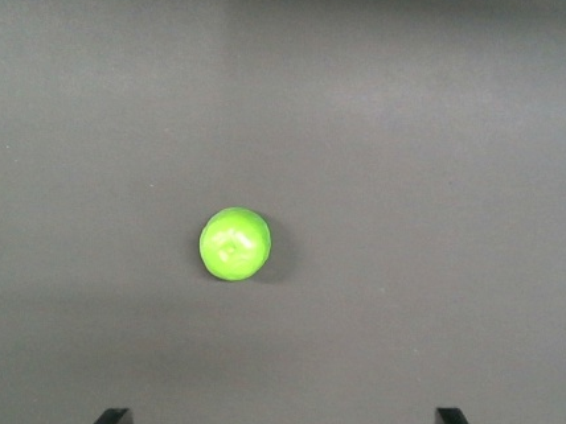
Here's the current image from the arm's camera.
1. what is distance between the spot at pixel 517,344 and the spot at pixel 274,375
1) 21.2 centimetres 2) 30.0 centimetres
2)
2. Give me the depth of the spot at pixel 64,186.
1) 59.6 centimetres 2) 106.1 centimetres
1)
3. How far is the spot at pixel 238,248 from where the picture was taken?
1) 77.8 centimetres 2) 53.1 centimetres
2)
